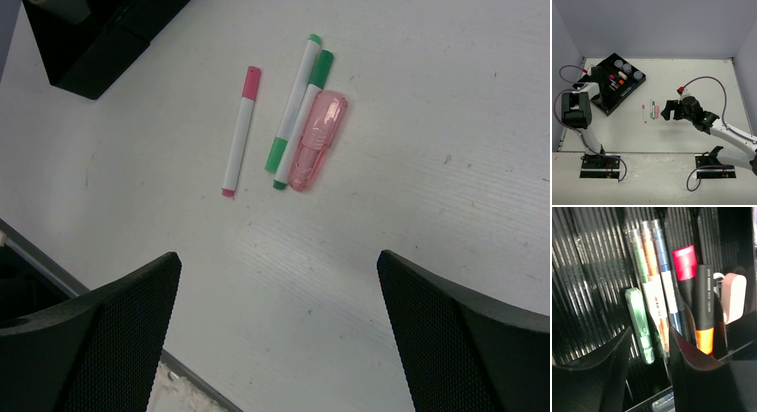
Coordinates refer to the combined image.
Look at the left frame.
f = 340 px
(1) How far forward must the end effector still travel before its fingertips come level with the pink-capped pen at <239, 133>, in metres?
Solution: 0.172 m
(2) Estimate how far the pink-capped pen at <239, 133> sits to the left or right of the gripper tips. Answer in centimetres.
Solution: 3.8 cm to the left
